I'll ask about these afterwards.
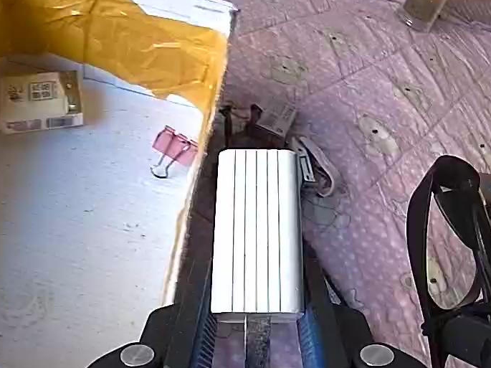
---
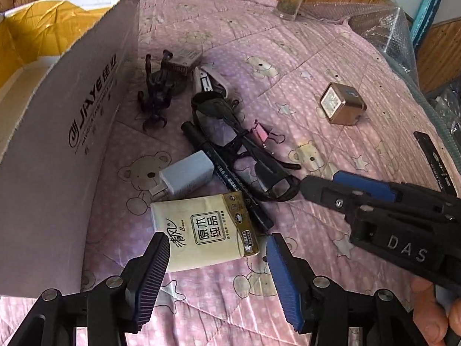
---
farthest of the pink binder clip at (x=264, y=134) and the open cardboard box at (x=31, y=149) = the pink binder clip
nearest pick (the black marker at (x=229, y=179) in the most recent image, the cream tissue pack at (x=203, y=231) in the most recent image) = the cream tissue pack
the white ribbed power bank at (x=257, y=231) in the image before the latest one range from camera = 10.2 centimetres
